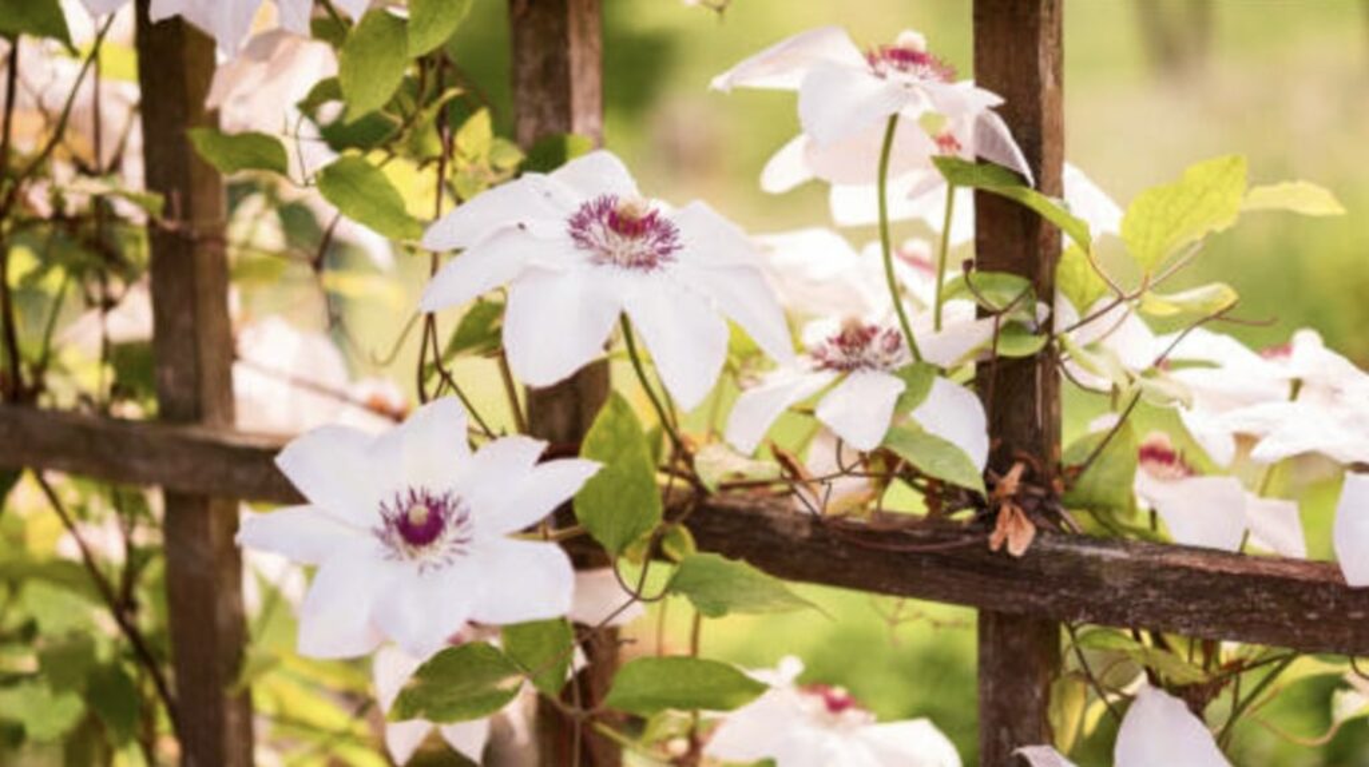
is the camera less than 20 in away from the clematis petal at (792, 60)
Write 1 for yes and 0 for no.
=> 0
Tell me the distance from the viewpoint to pixel (745, 597). No need to be exact.
=> Approximately 47 in.
please estimate depth for the purple flower center at (625, 233)
No need to be exact.
=> Approximately 45 in.
Work out how far the small green leaflet at (681, 686) is from the camera's viewpoint. No need to be exact.
=> Approximately 48 in.
Kindly provide the distance between the clematis petal at (792, 60) and the pink-tinged petal at (503, 213). No need to be exact.
=> Approximately 5 in.
Tell me the distance from the viewpoint to the pink-tinged petal at (503, 213). No need to be exact.
=> Approximately 46 in.
Give me the direct distance from the vine stem at (888, 238) to the purple flower center at (625, 233). No need to be exact.
=> Approximately 5 in.
